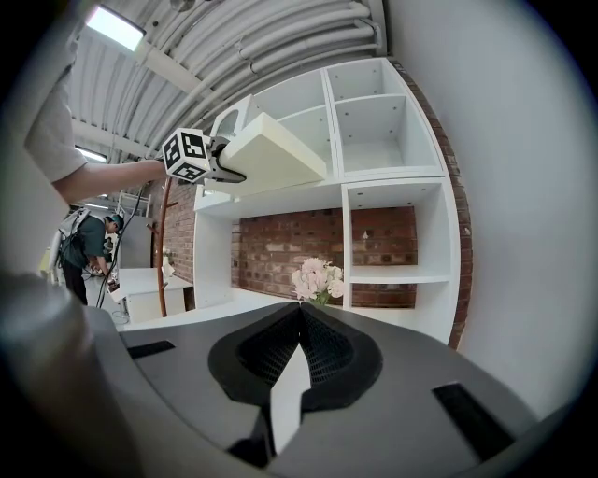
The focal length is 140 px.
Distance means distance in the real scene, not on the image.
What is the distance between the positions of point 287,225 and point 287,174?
0.436 metres

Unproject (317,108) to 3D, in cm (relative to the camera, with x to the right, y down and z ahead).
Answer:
(6.3, -45.7, 41.2)

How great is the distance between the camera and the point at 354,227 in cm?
63.2

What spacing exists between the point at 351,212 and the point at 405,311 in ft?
1.621

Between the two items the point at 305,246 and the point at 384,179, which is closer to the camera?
the point at 384,179

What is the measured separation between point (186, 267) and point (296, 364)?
1.390 metres

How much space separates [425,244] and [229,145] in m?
0.638

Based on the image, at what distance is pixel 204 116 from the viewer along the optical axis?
3.745 ft

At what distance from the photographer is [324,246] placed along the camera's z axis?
0.681 metres

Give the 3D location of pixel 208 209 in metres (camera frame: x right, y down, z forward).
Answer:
(-0.444, -0.121, 0.617)

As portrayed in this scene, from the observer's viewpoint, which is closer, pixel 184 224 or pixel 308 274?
pixel 308 274

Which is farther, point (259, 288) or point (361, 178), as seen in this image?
point (259, 288)

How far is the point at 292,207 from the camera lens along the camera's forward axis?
0.623m

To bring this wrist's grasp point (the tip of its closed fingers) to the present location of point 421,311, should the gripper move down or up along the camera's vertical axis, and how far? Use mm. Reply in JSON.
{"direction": "down", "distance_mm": 223}

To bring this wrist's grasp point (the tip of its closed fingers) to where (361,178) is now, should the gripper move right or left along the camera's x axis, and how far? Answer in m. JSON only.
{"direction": "right", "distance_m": 0.168}

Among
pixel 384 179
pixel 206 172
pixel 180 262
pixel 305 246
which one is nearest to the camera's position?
pixel 206 172

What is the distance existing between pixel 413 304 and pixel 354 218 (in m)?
0.484

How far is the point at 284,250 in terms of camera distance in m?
0.765

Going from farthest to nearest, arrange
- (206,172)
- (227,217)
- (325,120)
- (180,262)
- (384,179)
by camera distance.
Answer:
(180,262)
(227,217)
(325,120)
(384,179)
(206,172)

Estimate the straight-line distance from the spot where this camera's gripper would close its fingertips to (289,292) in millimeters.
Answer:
687

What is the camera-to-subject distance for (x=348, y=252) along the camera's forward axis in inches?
13.56

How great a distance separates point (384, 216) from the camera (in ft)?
1.912

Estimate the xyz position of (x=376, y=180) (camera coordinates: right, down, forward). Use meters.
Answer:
(0.196, -0.138, 0.326)

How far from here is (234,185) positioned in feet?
1.323

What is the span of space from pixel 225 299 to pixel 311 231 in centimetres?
65.7

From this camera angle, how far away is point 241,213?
0.713m

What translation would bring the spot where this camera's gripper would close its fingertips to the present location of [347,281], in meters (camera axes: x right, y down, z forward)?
(0.125, 0.065, 0.228)
